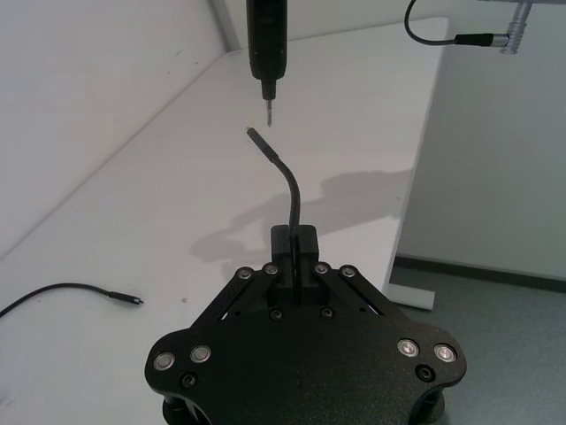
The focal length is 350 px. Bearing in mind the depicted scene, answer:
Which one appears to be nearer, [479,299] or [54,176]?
[54,176]

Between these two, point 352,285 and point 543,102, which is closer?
point 352,285

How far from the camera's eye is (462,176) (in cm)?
86.9

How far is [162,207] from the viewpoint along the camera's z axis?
0.447 meters

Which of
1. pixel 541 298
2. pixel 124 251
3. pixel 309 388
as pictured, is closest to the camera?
pixel 309 388

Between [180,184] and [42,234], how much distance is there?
198 millimetres

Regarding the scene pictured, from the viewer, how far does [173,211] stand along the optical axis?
0.436m

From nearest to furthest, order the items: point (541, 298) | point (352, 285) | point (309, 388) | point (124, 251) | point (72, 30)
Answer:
point (309, 388)
point (352, 285)
point (124, 251)
point (72, 30)
point (541, 298)

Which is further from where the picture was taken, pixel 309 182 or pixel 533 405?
pixel 533 405

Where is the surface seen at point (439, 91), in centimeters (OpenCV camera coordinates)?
(34.4, -26.7, 75.8)

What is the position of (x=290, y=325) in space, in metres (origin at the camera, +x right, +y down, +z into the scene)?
(0.003, 0.036, 0.113)

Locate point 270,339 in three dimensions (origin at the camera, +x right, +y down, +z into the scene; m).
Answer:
(-0.004, 0.039, 0.108)

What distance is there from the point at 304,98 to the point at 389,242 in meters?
0.339

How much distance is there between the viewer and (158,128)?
24.96 inches

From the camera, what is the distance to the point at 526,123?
0.734m

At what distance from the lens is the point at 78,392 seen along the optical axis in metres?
0.283

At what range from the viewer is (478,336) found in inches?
37.86

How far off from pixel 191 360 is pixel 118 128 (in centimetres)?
62.2

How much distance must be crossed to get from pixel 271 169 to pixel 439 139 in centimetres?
55.6

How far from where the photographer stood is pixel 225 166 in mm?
483

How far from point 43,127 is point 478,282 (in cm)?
117.5

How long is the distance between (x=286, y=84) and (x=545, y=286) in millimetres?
943

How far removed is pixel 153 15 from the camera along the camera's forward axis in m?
0.657
